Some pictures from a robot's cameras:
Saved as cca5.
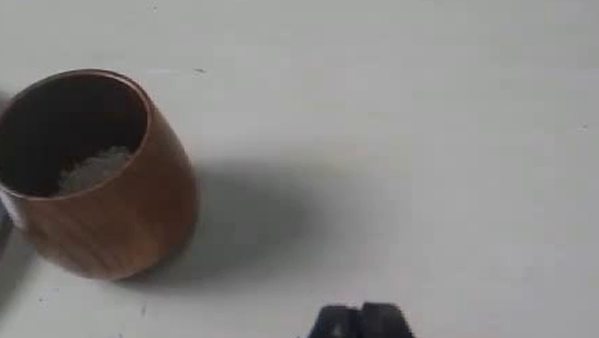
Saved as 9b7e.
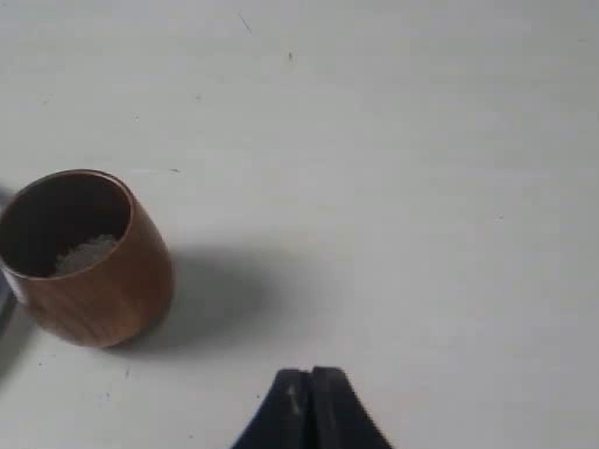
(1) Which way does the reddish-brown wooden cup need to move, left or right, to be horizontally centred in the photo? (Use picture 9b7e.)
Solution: right
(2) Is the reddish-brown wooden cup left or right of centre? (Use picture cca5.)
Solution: left
